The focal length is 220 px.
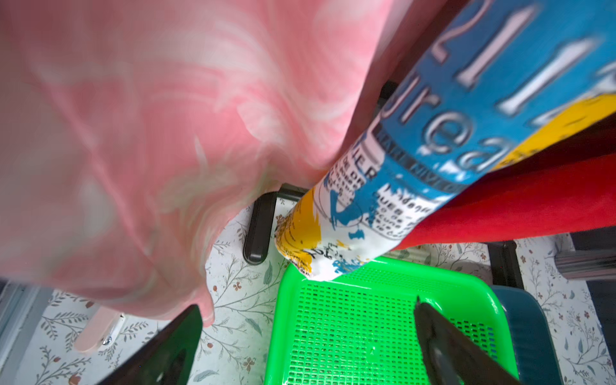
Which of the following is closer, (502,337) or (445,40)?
(445,40)

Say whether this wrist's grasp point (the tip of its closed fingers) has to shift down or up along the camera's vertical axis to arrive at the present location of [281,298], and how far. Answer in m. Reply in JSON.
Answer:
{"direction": "down", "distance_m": 0.073}

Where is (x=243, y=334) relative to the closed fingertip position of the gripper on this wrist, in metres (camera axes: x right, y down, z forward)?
(-0.097, 0.149, 0.228)

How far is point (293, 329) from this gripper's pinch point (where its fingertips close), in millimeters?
288

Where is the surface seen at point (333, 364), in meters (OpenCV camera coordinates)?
(0.041, 0.256, 0.342)

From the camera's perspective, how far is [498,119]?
0.215 feet

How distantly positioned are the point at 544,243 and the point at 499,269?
0.721 ft

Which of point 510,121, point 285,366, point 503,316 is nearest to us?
point 510,121

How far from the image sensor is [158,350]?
0.068 metres

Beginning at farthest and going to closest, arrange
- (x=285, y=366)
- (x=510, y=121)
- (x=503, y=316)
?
(x=503, y=316), (x=285, y=366), (x=510, y=121)

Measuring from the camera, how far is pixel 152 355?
6.6 cm

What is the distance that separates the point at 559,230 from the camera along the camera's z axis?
0.348 feet

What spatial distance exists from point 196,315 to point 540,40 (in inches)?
5.41

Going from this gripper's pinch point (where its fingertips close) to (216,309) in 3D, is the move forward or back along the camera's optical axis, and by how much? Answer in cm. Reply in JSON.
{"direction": "forward", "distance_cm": 22.8}

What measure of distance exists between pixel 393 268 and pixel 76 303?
43.9cm

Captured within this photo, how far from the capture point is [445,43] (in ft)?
0.224

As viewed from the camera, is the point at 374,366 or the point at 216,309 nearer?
the point at 216,309

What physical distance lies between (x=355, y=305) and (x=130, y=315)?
0.340 m

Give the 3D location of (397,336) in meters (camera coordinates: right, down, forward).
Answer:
(0.159, 0.241, 0.385)

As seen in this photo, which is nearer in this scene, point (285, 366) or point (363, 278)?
point (285, 366)

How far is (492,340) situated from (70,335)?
0.603 metres

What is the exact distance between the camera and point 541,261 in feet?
1.780

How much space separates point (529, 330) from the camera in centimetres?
42.3

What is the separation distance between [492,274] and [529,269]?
0.127 m

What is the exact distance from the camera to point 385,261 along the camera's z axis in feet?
1.060

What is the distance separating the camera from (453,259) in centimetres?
47.1

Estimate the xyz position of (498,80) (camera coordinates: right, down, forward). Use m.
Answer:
(0.053, -0.029, 0.060)
